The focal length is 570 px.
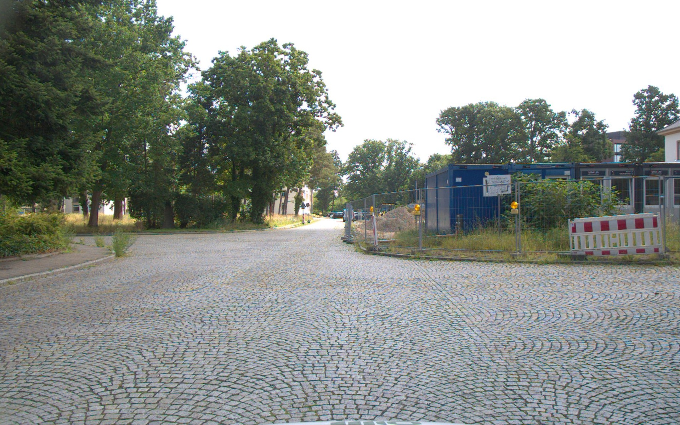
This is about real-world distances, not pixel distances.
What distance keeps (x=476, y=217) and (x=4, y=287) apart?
51.6ft

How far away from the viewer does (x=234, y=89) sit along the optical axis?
53108mm

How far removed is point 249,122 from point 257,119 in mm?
4143

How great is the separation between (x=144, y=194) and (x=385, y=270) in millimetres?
39099

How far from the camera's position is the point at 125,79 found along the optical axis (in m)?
39.3

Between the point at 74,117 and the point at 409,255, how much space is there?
38.4 ft

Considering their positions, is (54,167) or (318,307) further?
(54,167)

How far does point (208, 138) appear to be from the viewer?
5220 cm

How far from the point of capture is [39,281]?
1378cm

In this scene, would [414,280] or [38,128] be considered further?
[38,128]

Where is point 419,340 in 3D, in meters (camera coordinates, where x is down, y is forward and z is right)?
(1.52, 6.91, 0.89)

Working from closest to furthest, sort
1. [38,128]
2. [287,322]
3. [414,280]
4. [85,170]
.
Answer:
1. [287,322]
2. [414,280]
3. [85,170]
4. [38,128]

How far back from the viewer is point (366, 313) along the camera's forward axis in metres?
8.51

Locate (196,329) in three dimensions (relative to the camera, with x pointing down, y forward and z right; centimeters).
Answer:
(148, 733, -191)

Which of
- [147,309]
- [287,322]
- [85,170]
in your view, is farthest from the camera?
[85,170]

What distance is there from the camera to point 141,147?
166 feet

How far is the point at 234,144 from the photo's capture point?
164 feet

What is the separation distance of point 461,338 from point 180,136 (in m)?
40.6

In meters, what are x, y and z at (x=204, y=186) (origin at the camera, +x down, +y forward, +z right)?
(-2.01, 52.12, -12.88)

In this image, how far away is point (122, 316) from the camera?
27.1ft

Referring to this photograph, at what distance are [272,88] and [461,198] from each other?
3039cm

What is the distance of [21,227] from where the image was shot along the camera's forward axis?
22.5 metres

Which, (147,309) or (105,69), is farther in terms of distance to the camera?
(105,69)
